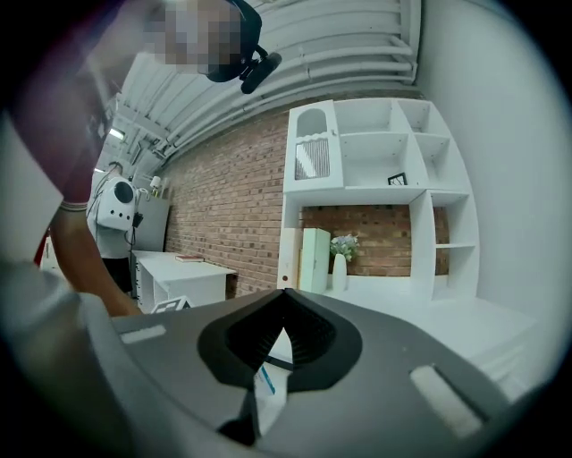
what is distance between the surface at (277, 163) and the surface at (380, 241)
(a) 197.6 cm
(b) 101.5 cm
(b)
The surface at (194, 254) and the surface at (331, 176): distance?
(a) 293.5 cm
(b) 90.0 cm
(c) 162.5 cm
(c)
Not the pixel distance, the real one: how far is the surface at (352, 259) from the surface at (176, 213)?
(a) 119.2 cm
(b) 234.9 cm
(b)
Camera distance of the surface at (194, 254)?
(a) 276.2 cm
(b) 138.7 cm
(b)
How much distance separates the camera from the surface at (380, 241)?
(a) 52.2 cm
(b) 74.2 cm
(b)
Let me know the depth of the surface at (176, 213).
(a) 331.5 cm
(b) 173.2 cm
(b)
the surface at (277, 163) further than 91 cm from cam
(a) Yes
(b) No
(a)
